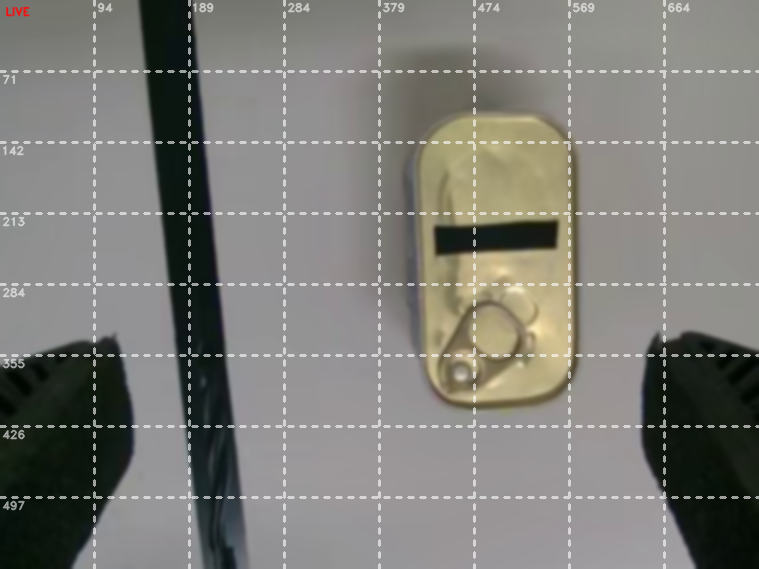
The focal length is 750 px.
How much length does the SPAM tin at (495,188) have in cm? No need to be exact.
I make the SPAM tin at (495,188) about 10 cm.
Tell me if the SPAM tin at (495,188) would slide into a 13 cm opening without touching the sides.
yes
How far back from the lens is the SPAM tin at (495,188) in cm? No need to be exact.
It's 25 cm away.
